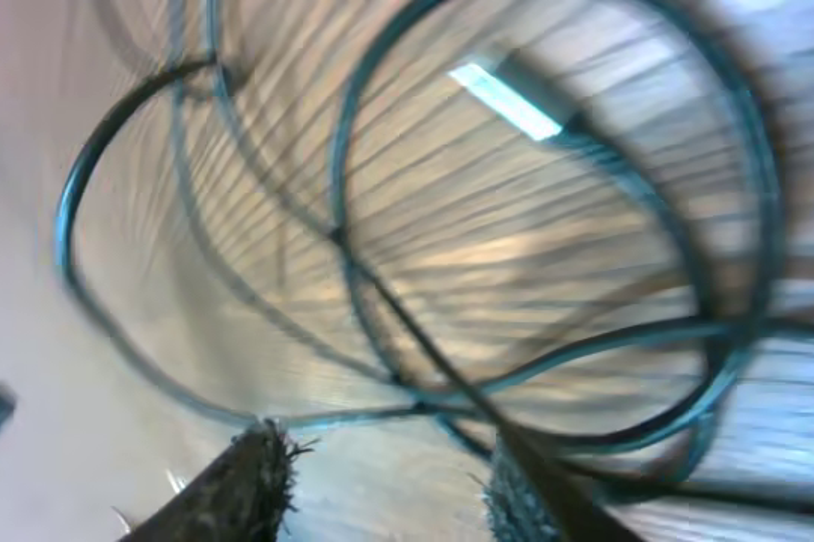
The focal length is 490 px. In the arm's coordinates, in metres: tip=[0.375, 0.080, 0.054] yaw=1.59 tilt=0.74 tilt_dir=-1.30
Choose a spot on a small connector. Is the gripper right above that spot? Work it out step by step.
Small connector: pixel (498, 76)
Where the gripper would land: (554, 295)
Gap right in the picture ≈ -0.022 m
Gap up in the picture ≈ 0.055 m
Picture right, in the arm's axes = (cos(yaw), sin(yaw)) = (cos(1.59), sin(1.59)) = (-0.019, 1.000)
Picture up, in the arm's axes = (-sin(yaw), cos(yaw)) = (-1.000, -0.019)
Move = gap right · picture right + gap up · picture up = -0.022 · (-0.019, 1.000) + 0.055 · (-1.000, -0.019) = (-0.055, -0.023) m
New position = tip + move = (0.375, 0.080) + (-0.055, -0.023) = (0.320, 0.057) m
Distance to move = √((-0.055)² + (-0.023)²) = 0.060 m
Lined up (within 0.02 m)? 0.060 ≥ 0.02, so no
